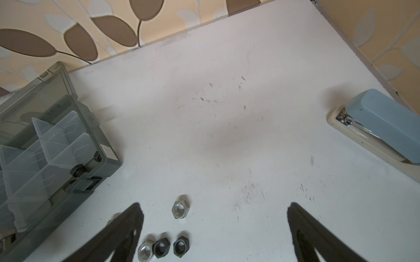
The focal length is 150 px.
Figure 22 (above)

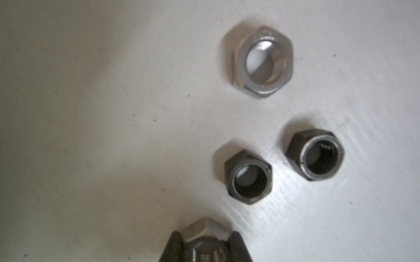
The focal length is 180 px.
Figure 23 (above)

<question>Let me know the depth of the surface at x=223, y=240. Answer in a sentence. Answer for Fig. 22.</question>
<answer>It's about 0.22 metres away.</answer>
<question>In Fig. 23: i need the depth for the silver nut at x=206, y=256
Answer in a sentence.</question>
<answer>The camera is 0.09 metres from the silver nut at x=206, y=256.</answer>
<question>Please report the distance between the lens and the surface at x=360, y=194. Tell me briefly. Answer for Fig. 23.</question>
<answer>Roughly 0.09 metres from the viewpoint.</answer>
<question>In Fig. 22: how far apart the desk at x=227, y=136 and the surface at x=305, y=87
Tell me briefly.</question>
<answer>About 0.18 metres.</answer>
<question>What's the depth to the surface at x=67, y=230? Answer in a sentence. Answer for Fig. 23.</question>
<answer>It's about 0.09 metres away.</answer>
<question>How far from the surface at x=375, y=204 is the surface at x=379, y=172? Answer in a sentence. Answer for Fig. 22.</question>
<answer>That's roughly 0.05 metres.</answer>
